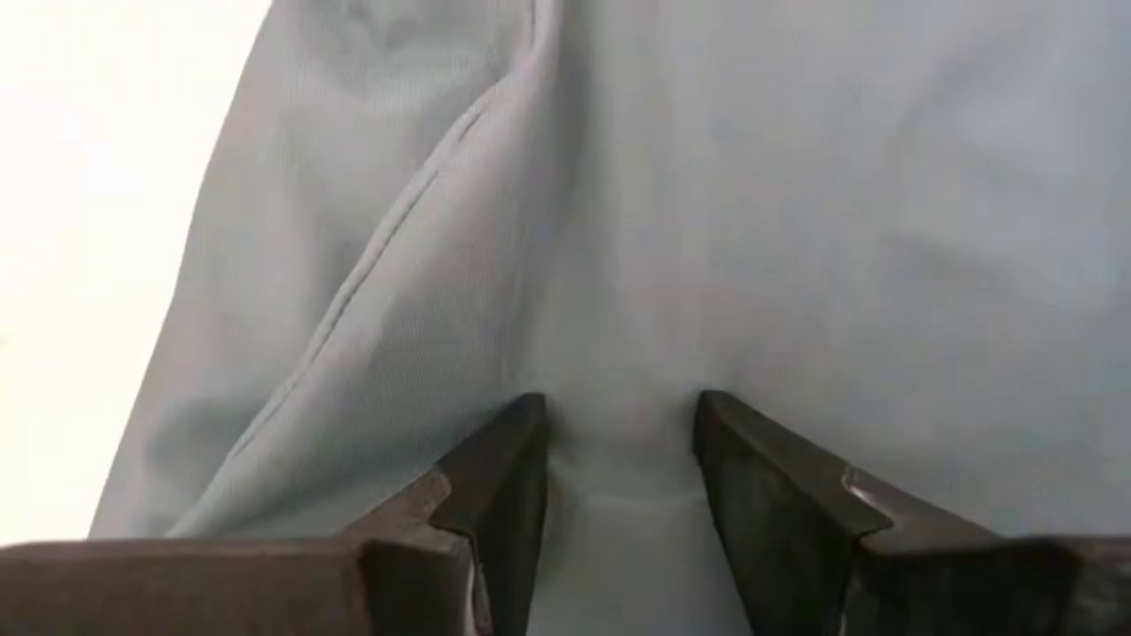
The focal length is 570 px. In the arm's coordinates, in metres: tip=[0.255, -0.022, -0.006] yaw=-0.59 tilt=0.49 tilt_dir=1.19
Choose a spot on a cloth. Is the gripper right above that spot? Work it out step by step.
Cloth: at (608, 449)
Spot straight below the gripper: (623, 424)
Offset right in the picture ≈ -0.002 m
Offset up in the picture ≈ -0.005 m
Picture right, in the arm's axes = (cos(yaw), sin(yaw)) = (cos(-0.59), sin(-0.59)) = (0.831, -0.556)
Picture up, in the arm's axes = (-sin(yaw), cos(yaw)) = (0.556, 0.831)
Move = offset right × picture right + offset up × picture up = -0.002 × (0.831, -0.556) + (-0.005) × (0.556, 0.831) = (-0.004, -0.003) m
New position = tip + move = (0.255, -0.022) + (-0.004, -0.003) = (0.251, -0.025) m
Length of the move = √((-0.004)² + (-0.003)²) = 0.005 m
Lined up (within 0.02 m)? 0.005 < 0.02, so yes
